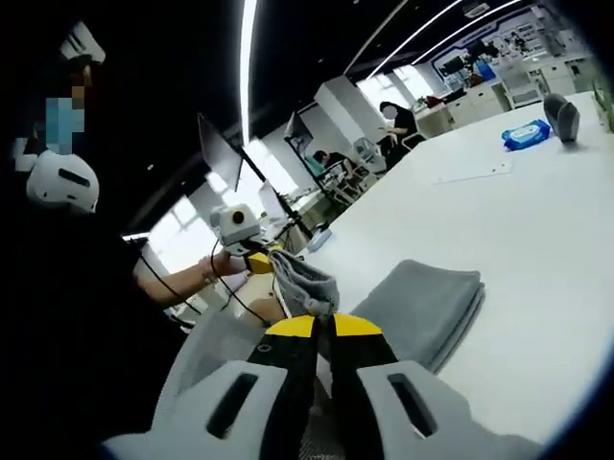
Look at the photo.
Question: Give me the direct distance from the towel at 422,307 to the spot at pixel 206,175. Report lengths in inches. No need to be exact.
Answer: 210 in

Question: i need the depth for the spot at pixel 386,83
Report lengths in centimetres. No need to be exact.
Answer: 502 cm

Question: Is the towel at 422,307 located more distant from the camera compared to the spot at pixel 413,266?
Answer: no

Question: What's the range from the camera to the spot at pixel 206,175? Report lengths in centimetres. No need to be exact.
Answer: 448 cm

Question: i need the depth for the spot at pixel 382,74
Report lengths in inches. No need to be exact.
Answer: 196 in

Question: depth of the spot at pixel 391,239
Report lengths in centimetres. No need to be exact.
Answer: 48 cm

